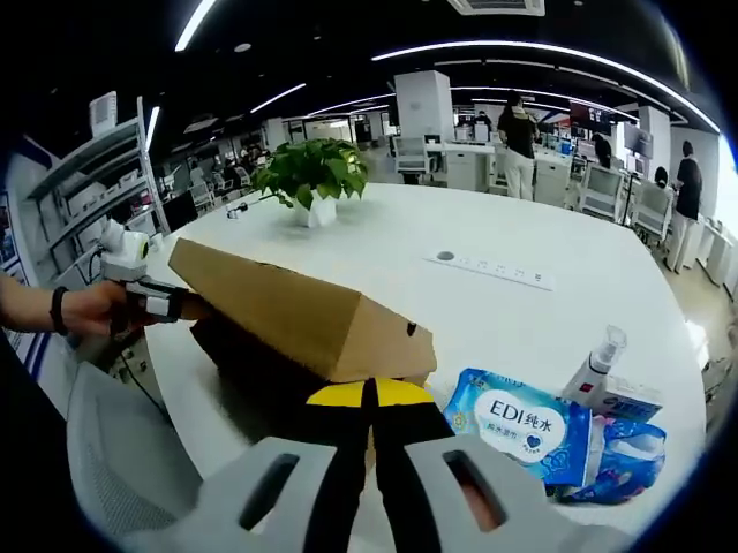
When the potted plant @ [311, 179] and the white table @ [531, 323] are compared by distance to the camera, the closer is the white table.
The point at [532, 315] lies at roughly thirty-four centimetres from the camera.
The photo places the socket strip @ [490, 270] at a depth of forty-six centimetres.
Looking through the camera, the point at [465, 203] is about eighty-one centimetres away.
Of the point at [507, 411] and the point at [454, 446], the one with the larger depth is the point at [507, 411].
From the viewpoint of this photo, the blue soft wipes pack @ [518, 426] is seventeen centimetres away.
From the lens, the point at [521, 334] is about thirty-one centimetres away.
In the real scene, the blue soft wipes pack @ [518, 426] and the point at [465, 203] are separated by seventy-eight centimetres, point to point.
